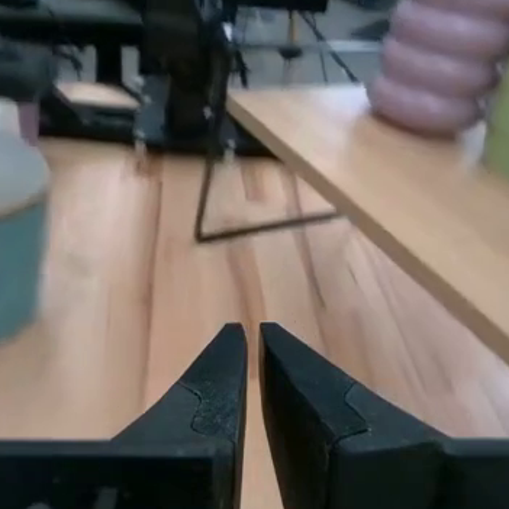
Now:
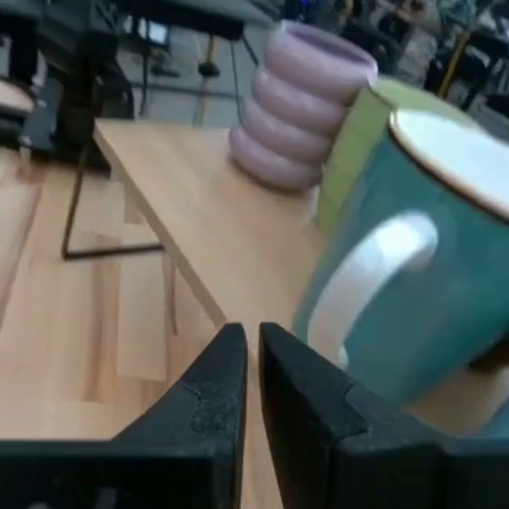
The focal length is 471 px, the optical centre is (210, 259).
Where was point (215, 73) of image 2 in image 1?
[297, 53]
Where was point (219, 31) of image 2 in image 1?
[303, 6]
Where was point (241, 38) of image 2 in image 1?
[326, 8]
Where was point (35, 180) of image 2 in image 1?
[153, 172]
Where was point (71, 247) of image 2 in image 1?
[204, 230]
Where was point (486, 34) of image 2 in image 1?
out of view
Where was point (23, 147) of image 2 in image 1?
[138, 140]
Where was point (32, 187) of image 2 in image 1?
[152, 179]
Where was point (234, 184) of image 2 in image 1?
[382, 135]
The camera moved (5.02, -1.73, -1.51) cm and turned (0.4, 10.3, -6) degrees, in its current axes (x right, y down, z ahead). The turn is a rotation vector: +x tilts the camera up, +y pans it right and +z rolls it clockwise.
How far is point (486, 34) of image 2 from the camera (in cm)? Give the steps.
Same point in image 1: out of view, so can't triangulate
Estimated depth ~ 354.6 cm
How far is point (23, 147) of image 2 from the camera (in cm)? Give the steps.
Same point in image 1: (138, 140)
Lens distortion: small
Corrected for the turn = (138, 140) rotated by (-0.4, -10.3, 6) degrees = (62, 127)
Disparity in x = 62 - 23 = 39 px
Pixels from centre = 62 - 210 = -148 px
Depth = (focal length * move right - pixels from centre * move ahead) / disparity = (471 * 5.02 - (-148) * (-1.51)) / 39 = (2364.42 - 223.48) / 39 = 2140.94 / 39 = 54.9 cm
